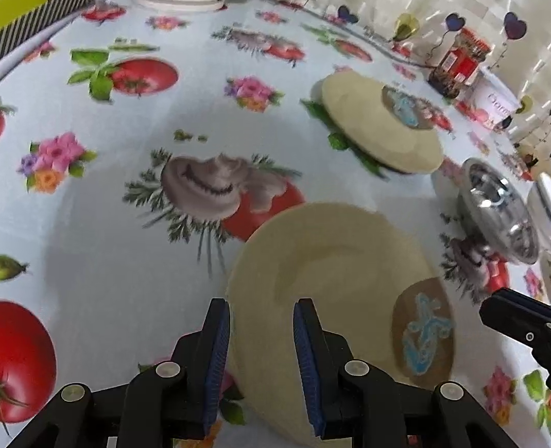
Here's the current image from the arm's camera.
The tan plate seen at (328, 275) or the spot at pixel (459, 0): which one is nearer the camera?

the tan plate seen at (328, 275)

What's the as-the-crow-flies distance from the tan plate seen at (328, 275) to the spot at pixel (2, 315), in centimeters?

18.5 centimeters

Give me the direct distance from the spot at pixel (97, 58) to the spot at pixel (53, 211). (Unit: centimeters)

18.0 centimeters

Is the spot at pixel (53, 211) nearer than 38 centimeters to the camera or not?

yep

